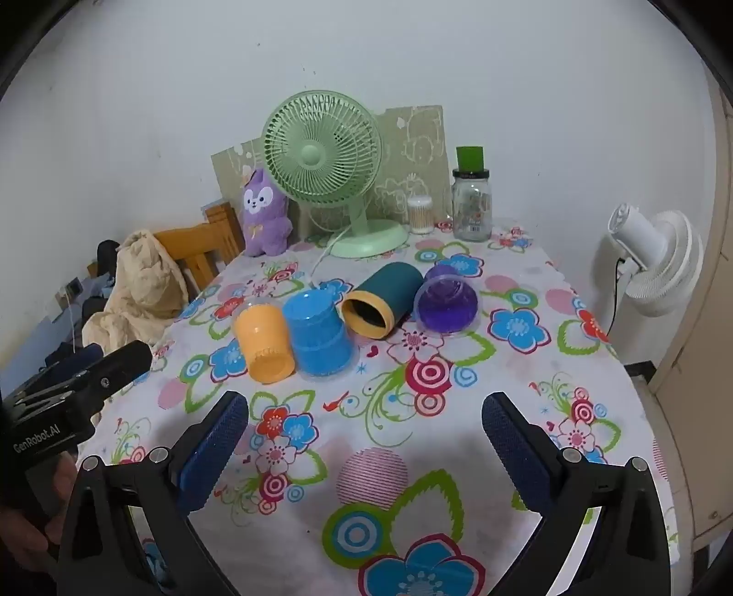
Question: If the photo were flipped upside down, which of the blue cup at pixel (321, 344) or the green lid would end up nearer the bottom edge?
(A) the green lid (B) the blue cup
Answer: A

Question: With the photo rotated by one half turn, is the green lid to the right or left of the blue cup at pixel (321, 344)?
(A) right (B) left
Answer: B

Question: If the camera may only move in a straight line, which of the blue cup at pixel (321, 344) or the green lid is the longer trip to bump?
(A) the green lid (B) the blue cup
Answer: A

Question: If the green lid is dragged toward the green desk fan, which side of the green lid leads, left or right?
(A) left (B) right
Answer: A

